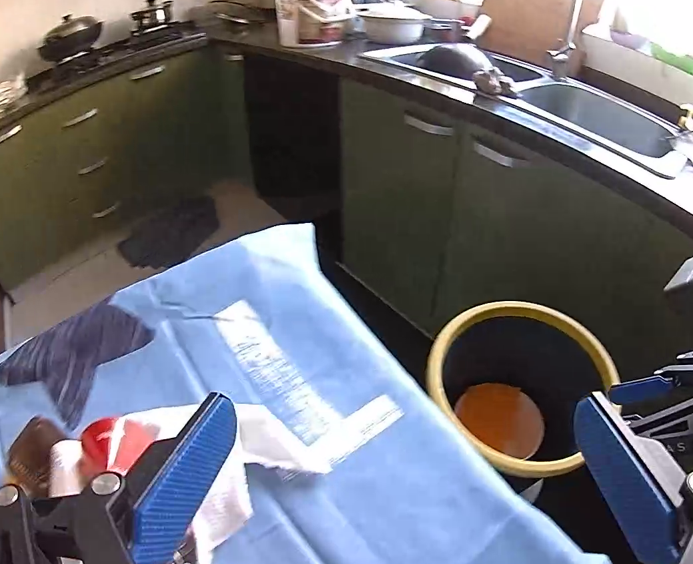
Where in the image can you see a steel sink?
(x=602, y=120)
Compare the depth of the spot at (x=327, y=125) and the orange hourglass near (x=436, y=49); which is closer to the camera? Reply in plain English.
I can't find the orange hourglass in this picture.
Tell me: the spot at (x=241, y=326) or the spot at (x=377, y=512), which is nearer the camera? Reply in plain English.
The spot at (x=377, y=512) is in front.
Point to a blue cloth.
(x=383, y=514)
